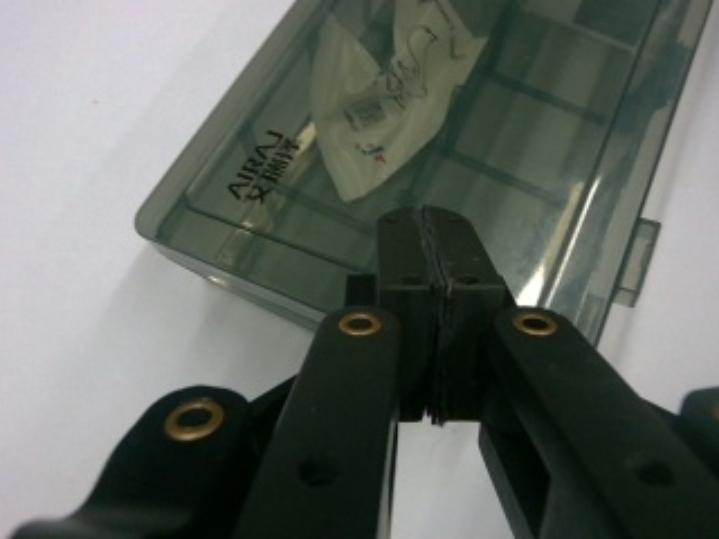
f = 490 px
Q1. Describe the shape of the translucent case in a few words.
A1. Flat rectangle with rounded corners

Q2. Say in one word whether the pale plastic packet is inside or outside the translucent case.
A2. Inside

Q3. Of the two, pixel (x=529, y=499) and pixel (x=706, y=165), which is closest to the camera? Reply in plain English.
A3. Closer: pixel (x=529, y=499)

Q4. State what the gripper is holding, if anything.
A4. The gripper's jaws are closed together and it is holding nothing.

